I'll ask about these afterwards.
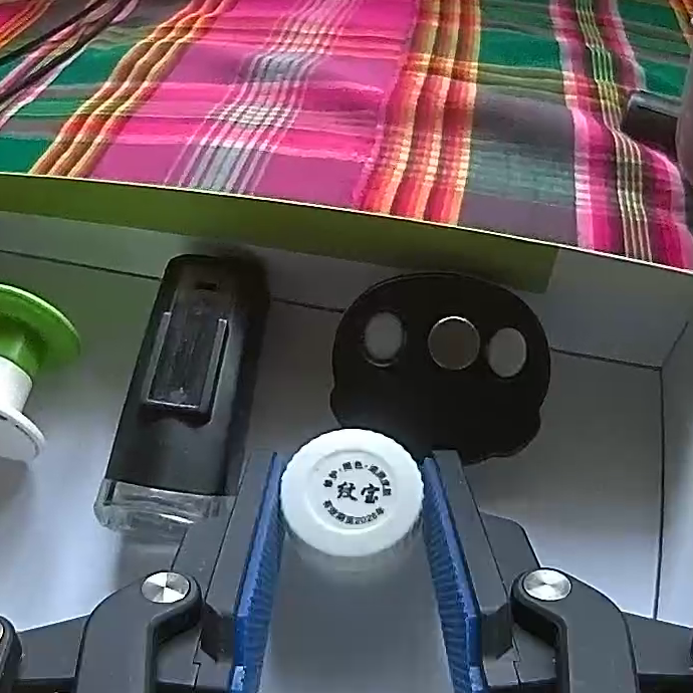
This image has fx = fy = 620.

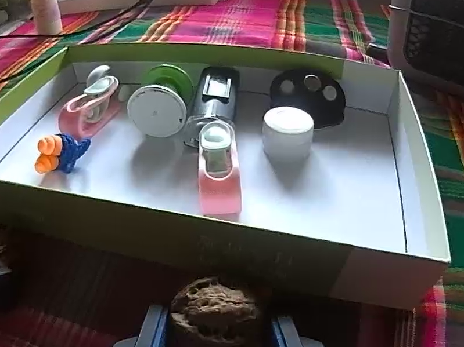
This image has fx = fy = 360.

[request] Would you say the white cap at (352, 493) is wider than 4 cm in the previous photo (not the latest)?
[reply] no
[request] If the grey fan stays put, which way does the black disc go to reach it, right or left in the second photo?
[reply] right
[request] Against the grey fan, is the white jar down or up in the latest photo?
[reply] down
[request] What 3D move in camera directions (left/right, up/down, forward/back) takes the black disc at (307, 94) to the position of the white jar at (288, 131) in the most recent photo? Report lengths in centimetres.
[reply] left: 1.8, down: 3.0, back: 2.4
